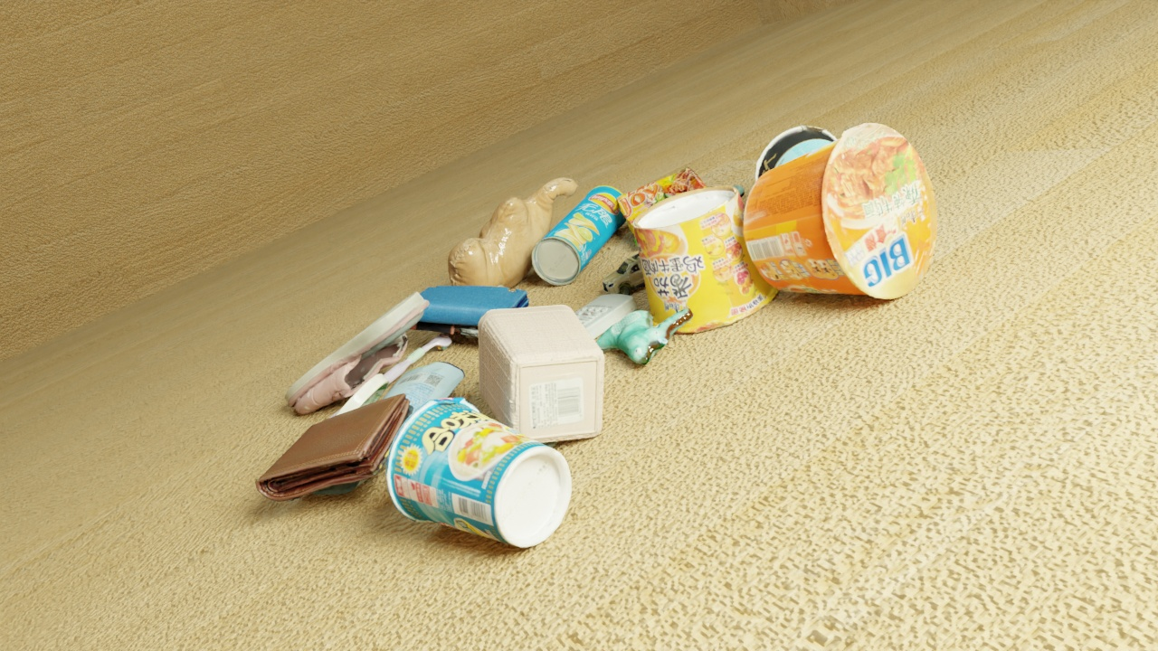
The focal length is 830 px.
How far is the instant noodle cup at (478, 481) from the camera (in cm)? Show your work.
Edge pixels: (389, 446), (570, 493)
Actual size parallel to the image plane ≈ 13.4 cm
Apparent size = √((570 - 389)² + (493 - 446)²) = 187 px
Depth = focal length · actual size / apparent size = 830 · 13.4 / 187 = 59.5 cm
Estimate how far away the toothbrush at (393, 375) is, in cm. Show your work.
Edge pixels: (335, 415), (446, 335)
Actual size parallel to the image plane ≈ 16.0 cm
Apparent size = √((446 - 335)² + (415 - 335)²) = 137 px
Depth = focal length · actual size / apparent size = 830 · 16.0 / 137 = 96.9 cm
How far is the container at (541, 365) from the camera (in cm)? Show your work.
Edge pixels: (541, 306), (541, 441)
Actual size parallel to the image plane ≈ 11.6 cm
Apparent size = 441 - 306 = 135 px
Depth = focal length · actual size / apparent size = 830 · 11.6 / 135 = 71.3 cm
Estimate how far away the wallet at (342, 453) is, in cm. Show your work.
Edge pixels: (257, 488), (404, 395)
Actual size parallel to the image plane ≈ 15.6 cm
Apparent size = √((404 - 257)² + (488 - 395)²) = 174 px
Depth = focal length · actual size / apparent size = 830 · 15.6 / 174 = 74.4 cm
